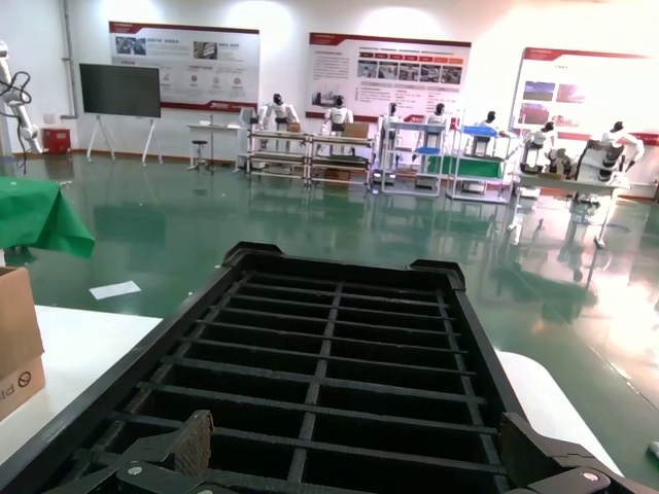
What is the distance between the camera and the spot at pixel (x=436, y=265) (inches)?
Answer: It's roughly 25.0 inches from the lens.
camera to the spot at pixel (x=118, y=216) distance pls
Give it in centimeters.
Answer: Maybe 426.7 centimeters.
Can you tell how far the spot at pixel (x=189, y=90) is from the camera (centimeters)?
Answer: I'd estimate 747.4 centimeters.
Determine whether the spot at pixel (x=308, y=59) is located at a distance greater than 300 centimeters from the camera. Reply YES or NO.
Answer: YES.
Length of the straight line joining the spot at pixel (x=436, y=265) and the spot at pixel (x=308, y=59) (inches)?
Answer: 290.5 inches
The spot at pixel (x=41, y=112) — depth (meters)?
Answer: About 7.199 meters.
